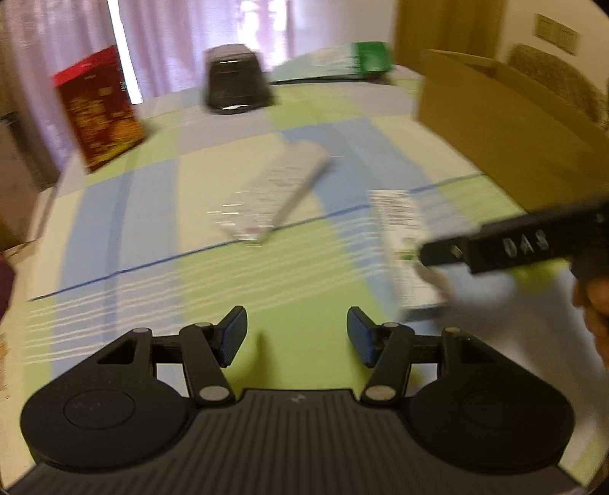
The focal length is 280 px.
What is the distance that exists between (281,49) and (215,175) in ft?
4.065

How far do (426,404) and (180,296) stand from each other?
20.7cm

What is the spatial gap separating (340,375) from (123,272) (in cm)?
21.2

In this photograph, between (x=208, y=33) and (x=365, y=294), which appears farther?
(x=208, y=33)

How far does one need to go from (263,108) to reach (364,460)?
469 millimetres

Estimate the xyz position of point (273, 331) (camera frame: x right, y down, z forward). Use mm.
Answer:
(-18, 64, 199)

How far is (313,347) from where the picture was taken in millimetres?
190

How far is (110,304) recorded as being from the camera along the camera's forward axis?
0.682 ft

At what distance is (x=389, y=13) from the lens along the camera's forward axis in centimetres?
72.4

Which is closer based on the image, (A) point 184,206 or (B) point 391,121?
(A) point 184,206

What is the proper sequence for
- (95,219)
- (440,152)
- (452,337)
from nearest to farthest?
(452,337), (95,219), (440,152)

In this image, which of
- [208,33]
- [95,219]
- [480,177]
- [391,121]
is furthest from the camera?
[208,33]

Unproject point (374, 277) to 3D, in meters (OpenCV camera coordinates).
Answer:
(0.063, 0.028, 0.227)

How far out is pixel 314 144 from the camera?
314 millimetres

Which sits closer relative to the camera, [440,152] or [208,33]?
[440,152]

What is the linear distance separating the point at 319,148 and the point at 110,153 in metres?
0.302

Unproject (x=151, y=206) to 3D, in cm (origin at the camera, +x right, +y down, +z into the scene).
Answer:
(-16.3, -4.0, 28.4)

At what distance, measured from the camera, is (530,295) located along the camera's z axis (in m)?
0.204

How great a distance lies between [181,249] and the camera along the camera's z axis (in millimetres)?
247

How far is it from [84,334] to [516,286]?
1.312 feet

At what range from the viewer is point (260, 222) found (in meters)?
0.254

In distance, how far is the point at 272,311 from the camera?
209mm

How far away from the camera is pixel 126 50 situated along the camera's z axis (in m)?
0.900
